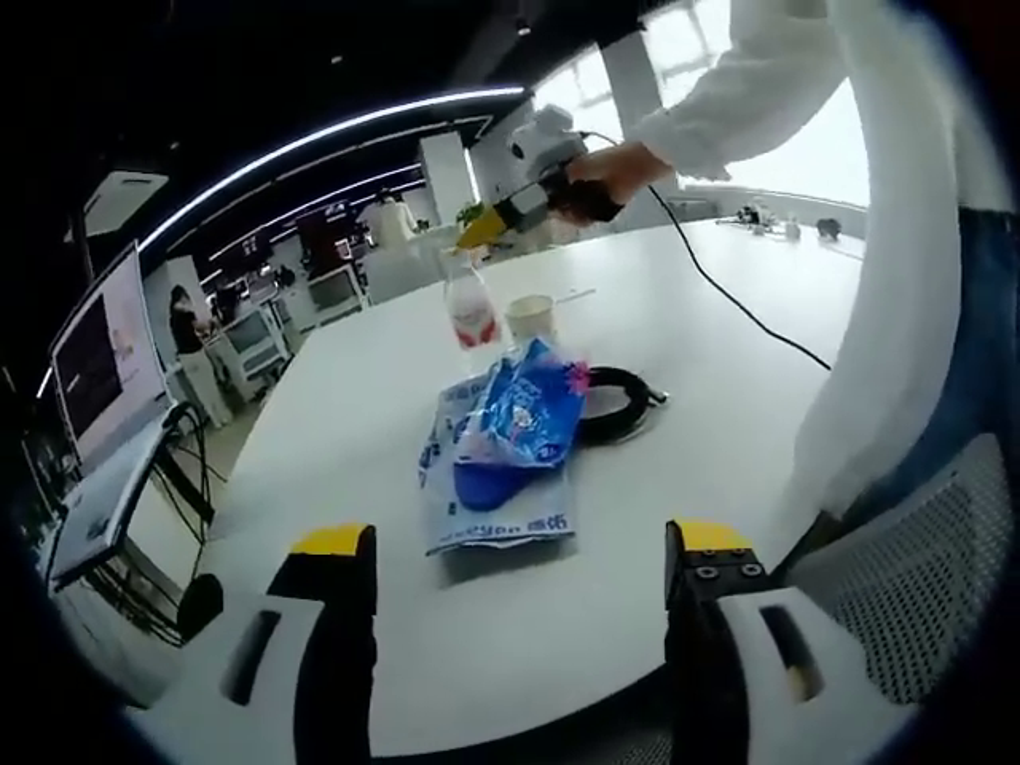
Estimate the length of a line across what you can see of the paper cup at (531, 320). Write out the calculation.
Real size ≈ 5.5 cm
Endpoints: (508, 322), (554, 319)
Size in the image = √((554 - 508)² + (322 - 319)²) = 46 px
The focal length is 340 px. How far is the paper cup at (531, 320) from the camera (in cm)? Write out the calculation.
Distance from the camera = focal length × real size / size in the image = 340 × 5.5 / 46 = 40.7 cm
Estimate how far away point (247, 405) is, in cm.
272.1
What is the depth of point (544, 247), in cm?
360.5
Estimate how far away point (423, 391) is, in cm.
45.9
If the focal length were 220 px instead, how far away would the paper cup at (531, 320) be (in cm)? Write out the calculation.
Distance from the camera = focal length × real size / size in the image = 220 × 5.5 / 46 = 26.3 cm
